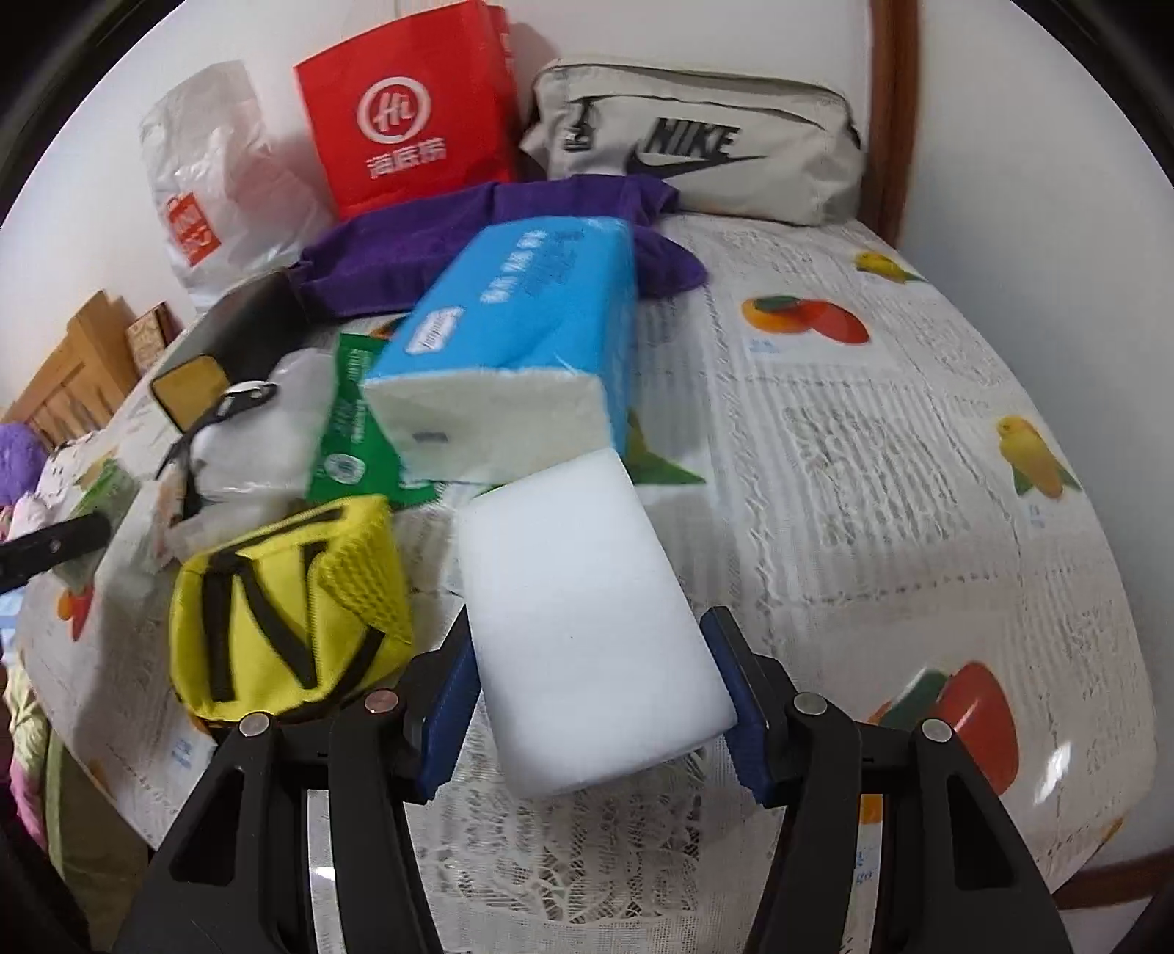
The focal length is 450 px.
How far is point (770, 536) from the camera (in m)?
0.152
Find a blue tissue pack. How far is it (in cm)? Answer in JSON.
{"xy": [503, 376], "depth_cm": 13.5}
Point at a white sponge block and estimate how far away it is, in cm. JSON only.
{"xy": [601, 680], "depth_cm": 8.7}
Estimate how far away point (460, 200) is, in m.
0.382
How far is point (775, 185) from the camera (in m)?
0.342
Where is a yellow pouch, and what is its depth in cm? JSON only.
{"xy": [287, 617], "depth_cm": 12.2}
